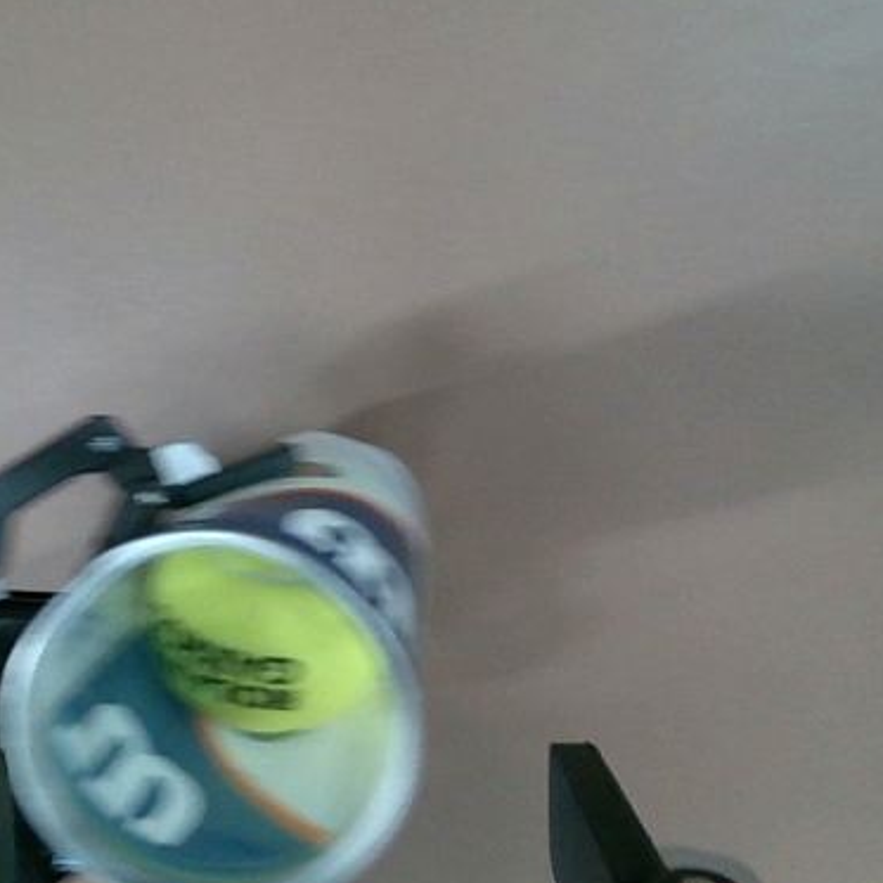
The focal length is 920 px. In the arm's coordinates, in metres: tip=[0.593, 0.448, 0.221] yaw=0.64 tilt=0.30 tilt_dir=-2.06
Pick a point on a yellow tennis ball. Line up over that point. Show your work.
Yellow tennis ball: pixel (256, 640)
Spot straight below the gripper: (342, 654)
Offset right in the picture ≈ -0.021 m
Offset up in the picture ≈ 0.000 m
Picture right, in the arm's axes = (cos(yaw), sin(yaw)) = (cos(0.64), sin(0.64)) = (0.802, 0.597)
Picture up, in the arm's axes = (-sin(yaw), cos(yaw)) = (-0.597, 0.802)
Move = offset right · picture right + offset up · picture up = -0.021 · (0.802, 0.597) + 0.000 · (-0.597, 0.802) = (-0.017, -0.013) m
Target = tip + move = (0.593, 0.448) + (-0.017, -0.013) = (0.576, 0.435) m
Length of the move = √((-0.017)² + (-0.013)²) = 0.021 m
Lined up already (within 0.02 m)? 0.021 ≥ 0.02, so no
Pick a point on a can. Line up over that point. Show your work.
Can: pixel (112, 770)
Spot straight below the gripper: (342, 654)
Offset right in the picture ≈ -0.048 m
Offset up in the picture ≈ -0.024 m
Picture right, in the arm's axes = (cos(yaw), sin(yaw)) = (cos(0.64), sin(0.64)) = (0.802, 0.597)
Picture up, in the arm's axes = (-sin(yaw), cos(yaw)) = (-0.597, 0.802)
Move = offset right · picture right + offset up · picture up = -0.048 · (0.802, 0.597) + (-0.024) · (-0.597, 0.802) = (-0.024, -0.048) m
Target = tip + move = (0.593, 0.448) + (-0.024, -0.048) = (0.569, 0.400) m
Length of the move = √((-0.024)² + (-0.048)²) = 0.054 m
Lined up already (within 0.02 m)? 0.054 ≥ 0.02, so no
